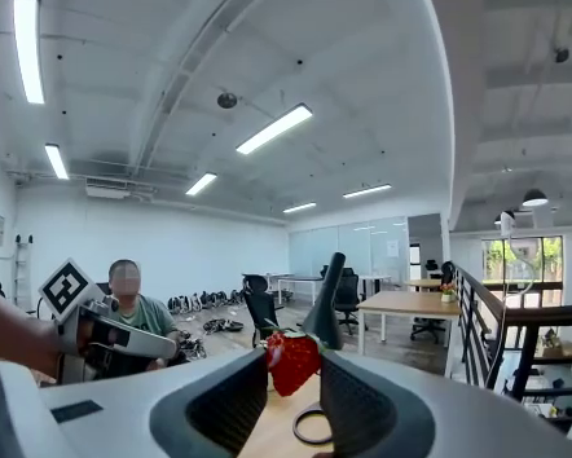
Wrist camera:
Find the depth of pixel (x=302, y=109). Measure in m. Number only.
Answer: 1.92
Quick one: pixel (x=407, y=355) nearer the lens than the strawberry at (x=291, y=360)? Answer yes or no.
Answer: no
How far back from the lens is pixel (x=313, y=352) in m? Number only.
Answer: 0.09
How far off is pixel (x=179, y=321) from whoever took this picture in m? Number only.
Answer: 3.76
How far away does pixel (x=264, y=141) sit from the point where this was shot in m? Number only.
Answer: 2.52
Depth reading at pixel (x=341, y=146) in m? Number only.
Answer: 4.08
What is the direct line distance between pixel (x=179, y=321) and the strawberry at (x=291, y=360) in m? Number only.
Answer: 4.80
